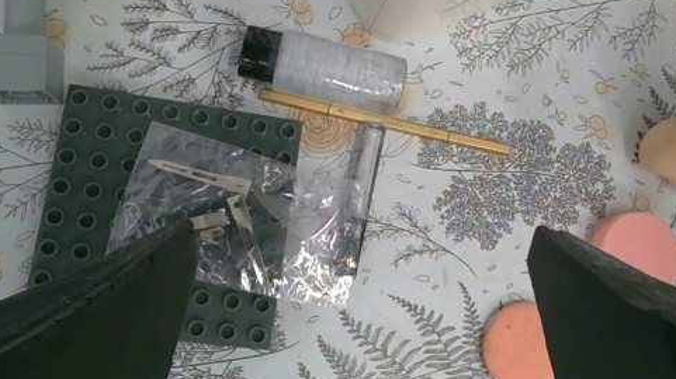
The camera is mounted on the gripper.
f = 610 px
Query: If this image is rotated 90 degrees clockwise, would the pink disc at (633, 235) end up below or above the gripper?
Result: below
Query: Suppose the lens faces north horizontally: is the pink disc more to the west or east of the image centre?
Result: east
